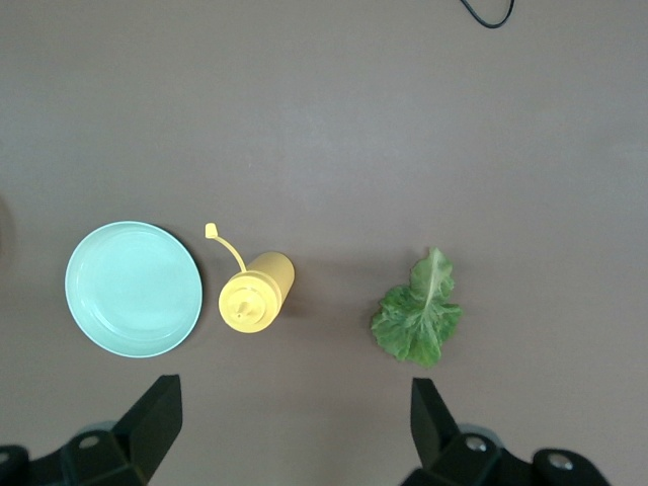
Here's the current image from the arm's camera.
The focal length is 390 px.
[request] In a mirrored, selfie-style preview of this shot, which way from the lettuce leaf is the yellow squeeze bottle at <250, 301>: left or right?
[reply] right
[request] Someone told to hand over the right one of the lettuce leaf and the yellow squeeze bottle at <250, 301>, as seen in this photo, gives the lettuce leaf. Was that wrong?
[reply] no
